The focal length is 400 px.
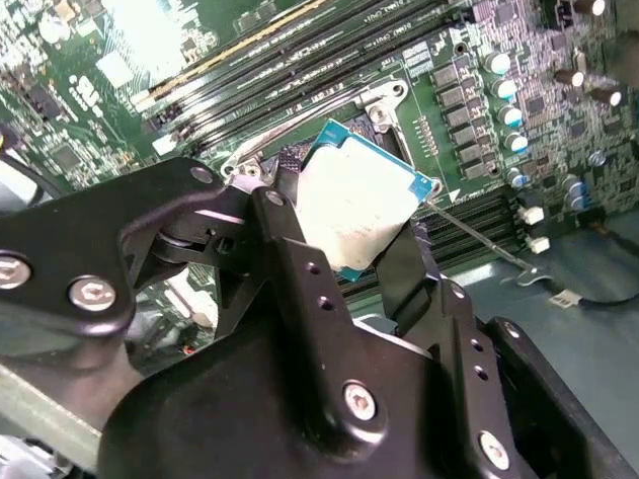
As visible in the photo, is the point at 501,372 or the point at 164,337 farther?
the point at 164,337

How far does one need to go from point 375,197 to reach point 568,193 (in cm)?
13.8

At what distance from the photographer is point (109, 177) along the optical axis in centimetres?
21.5

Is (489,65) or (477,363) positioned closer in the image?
(477,363)

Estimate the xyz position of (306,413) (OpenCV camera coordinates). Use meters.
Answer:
(-0.002, 0.027, 0.063)

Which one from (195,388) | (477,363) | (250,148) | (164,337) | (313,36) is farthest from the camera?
(164,337)

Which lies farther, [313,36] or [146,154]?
[146,154]

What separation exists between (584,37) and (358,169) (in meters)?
0.131

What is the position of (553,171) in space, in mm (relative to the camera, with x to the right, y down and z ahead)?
(124, -36, 212)

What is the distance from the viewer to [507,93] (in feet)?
0.600

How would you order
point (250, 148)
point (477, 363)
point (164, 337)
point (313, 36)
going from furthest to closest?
point (164, 337) > point (250, 148) > point (313, 36) > point (477, 363)

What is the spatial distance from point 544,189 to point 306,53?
0.145 m

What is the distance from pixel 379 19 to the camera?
173mm

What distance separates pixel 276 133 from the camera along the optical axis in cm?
20.0

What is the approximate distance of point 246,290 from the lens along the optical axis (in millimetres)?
98

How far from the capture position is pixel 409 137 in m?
0.202

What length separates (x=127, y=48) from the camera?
181 mm

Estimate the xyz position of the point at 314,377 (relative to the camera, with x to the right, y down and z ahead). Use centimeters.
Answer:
(-0.1, 2.2, 6.3)

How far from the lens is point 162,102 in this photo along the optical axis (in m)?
0.185

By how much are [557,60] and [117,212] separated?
19.7 cm

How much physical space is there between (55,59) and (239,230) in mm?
153

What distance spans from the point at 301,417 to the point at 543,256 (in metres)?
0.213

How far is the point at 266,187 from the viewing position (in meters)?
0.113
